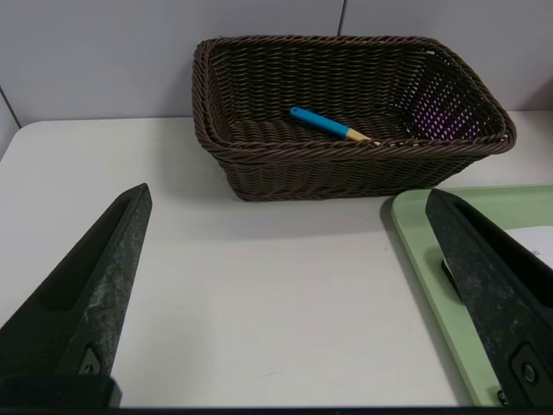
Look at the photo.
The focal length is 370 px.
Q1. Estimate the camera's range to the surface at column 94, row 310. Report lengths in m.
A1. roughly 0.075 m

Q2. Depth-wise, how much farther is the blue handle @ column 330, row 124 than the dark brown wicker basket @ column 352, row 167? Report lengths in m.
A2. roughly 0.103 m

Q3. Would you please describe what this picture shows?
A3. Between two dark gripper fingers, a white tabletop holds a dark brown wicker basket with a blue-handled item inside, and part of a green tray is visible on the right.

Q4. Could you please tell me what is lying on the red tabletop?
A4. The tabletop is actually white, and a wicker basket and a green tray are on it.

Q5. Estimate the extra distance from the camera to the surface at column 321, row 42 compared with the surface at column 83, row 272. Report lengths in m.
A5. roughly 0.348 m

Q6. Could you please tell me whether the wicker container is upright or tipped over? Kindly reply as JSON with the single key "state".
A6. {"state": "upright"}

